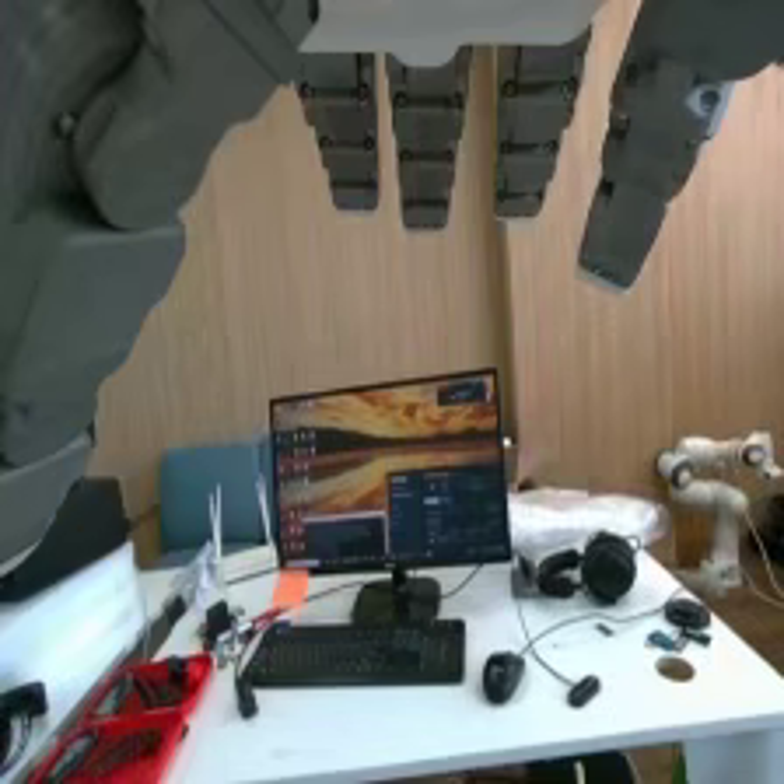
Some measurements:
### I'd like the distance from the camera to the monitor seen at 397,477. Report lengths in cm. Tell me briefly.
The monitor seen at 397,477 lies at roughly 109.7 centimeters from the camera.

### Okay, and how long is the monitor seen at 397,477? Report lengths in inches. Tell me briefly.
The true length of the monitor seen at 397,477, not its pixel size, is 20.9 inches.

